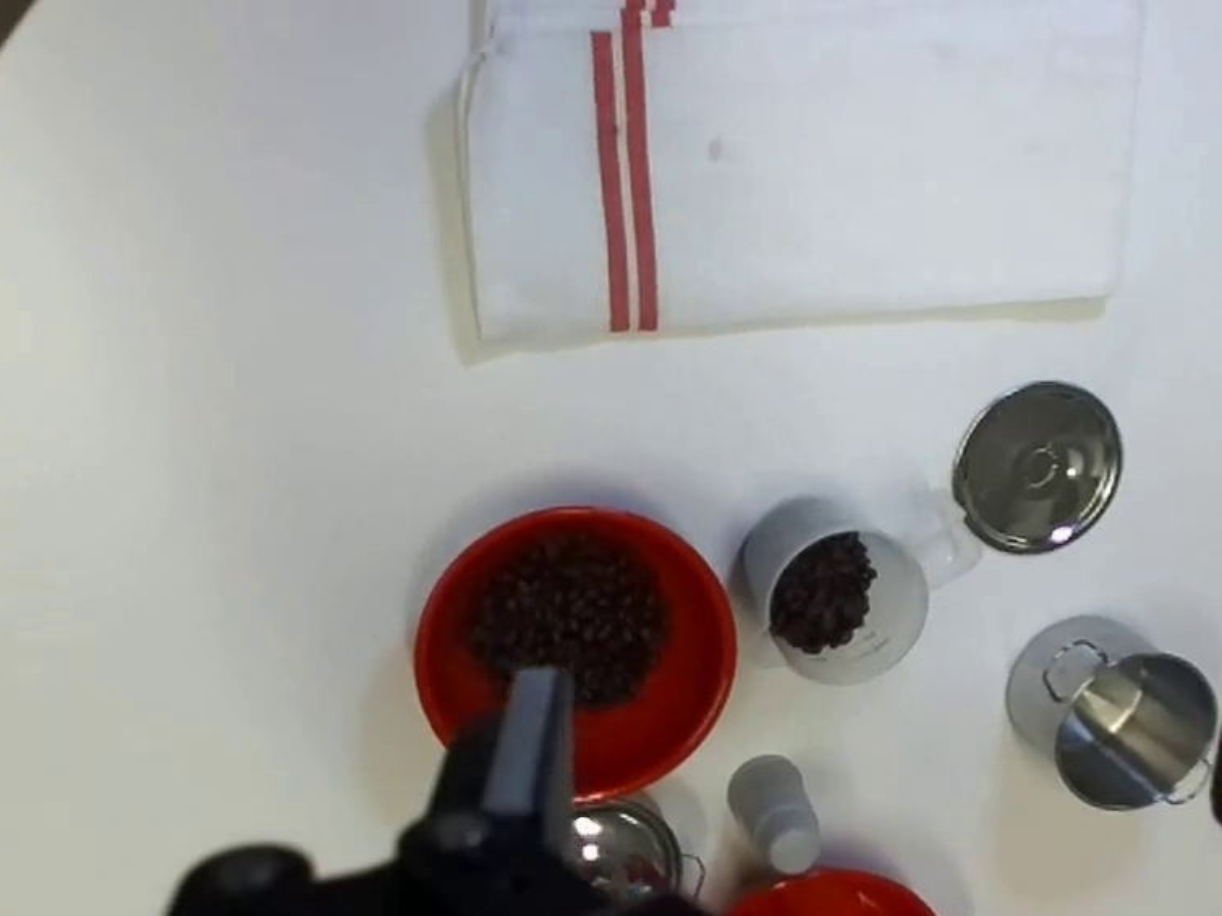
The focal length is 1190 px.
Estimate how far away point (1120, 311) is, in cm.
63.6
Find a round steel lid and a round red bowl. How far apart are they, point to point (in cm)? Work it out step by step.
Round steel lid: at (1035, 471), depth ≈ 64.4 cm
Round red bowl: at (633, 742), depth ≈ 63.2 cm
Offset across the image ≈ 26.1 cm
Depth offset = 64.4 - 63.2 = 1.2 cm
Total distance = sqrt(offset across the image^2 + depth offset^2) = sqrt(26.1^2 + 1.2^2) = 26.1 cm
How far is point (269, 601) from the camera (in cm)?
62.3
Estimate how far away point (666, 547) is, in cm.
59.4
